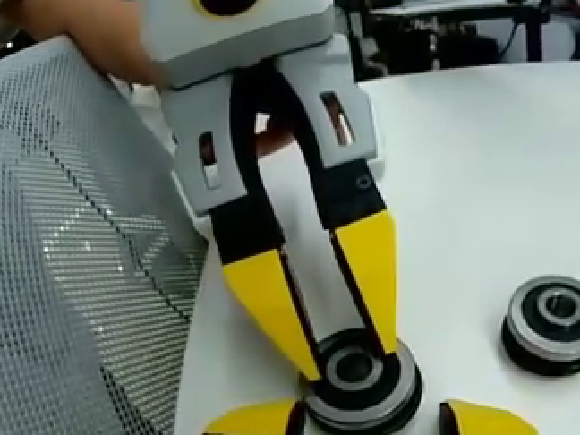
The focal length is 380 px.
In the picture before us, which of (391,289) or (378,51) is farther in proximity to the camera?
(378,51)

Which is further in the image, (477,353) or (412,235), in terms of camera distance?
(412,235)

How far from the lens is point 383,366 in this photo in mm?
120

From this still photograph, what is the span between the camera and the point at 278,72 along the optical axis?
0.149 meters

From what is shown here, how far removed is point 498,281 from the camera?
157 mm

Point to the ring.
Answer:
(403,409)

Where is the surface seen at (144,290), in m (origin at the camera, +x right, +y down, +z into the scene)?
(-0.084, 0.041, 0.202)

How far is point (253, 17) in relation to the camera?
0.122 m

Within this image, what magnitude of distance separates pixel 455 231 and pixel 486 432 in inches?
5.52

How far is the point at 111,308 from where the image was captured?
178 millimetres

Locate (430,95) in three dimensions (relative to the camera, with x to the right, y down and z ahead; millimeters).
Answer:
(162, -146, 411)

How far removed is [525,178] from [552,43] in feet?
5.206

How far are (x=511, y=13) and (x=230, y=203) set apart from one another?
63.5cm

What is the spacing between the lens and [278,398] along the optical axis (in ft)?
0.463

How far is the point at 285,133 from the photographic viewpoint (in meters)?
0.182

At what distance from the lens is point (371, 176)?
0.131 m

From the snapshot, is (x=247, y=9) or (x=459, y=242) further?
(x=459, y=242)

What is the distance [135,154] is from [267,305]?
18.0 cm
